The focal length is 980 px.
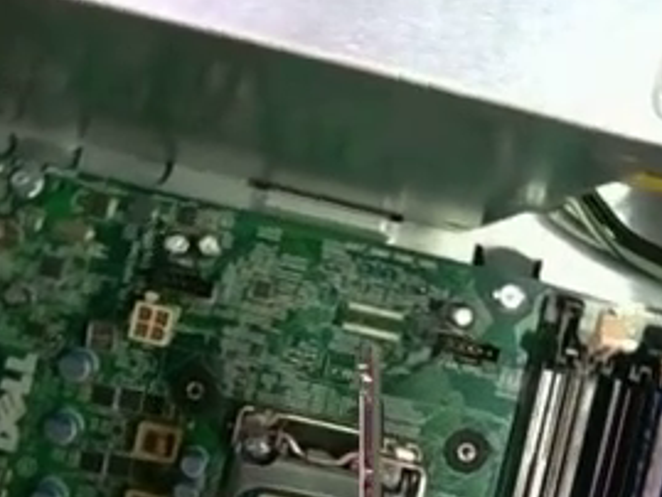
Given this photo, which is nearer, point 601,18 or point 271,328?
point 601,18

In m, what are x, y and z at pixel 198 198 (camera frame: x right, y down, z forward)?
(-0.036, -0.013, 0.263)

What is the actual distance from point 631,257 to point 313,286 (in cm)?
8.6

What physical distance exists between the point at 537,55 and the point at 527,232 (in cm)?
15.7

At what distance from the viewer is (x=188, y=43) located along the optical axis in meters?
0.128

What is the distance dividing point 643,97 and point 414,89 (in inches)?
1.13

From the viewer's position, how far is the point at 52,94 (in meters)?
0.197

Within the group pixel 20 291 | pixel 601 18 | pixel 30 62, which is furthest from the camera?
pixel 20 291

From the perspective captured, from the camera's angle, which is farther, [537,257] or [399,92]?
[537,257]

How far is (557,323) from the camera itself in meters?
0.262

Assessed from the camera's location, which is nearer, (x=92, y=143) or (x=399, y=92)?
(x=399, y=92)

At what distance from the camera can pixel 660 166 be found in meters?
0.135

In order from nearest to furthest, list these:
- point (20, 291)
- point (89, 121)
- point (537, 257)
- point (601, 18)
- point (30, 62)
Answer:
point (601, 18) < point (30, 62) < point (89, 121) < point (20, 291) < point (537, 257)

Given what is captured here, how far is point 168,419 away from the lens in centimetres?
25.7

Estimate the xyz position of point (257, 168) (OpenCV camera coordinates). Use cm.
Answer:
(-1.9, -2.0, 24.8)

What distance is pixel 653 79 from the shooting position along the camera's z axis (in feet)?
0.408

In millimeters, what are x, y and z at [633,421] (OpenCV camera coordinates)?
(79, 46, 255)

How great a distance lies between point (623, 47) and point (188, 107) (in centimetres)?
8.3

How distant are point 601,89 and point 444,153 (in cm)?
4.2

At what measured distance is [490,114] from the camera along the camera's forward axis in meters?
0.130

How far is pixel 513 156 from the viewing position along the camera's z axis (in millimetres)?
152

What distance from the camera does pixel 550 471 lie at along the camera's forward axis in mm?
261
